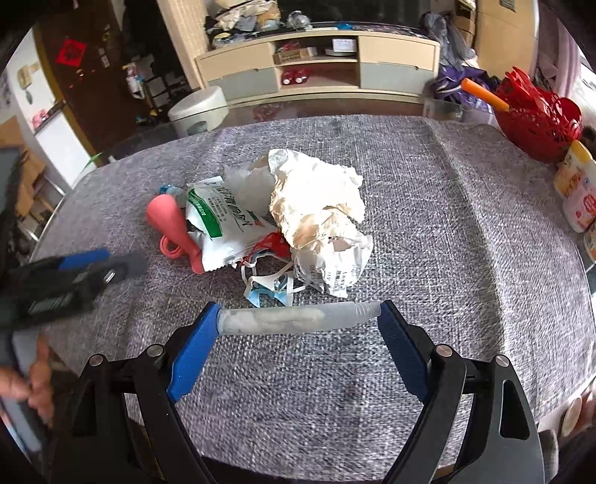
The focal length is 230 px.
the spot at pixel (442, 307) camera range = 13.8 centimetres
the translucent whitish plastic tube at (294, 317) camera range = 10.8 centimetres
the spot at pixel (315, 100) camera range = 36.0 centimetres
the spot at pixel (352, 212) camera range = 15.8 centimetres
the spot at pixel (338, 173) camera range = 16.6 centimetres
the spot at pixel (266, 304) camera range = 16.1 centimetres
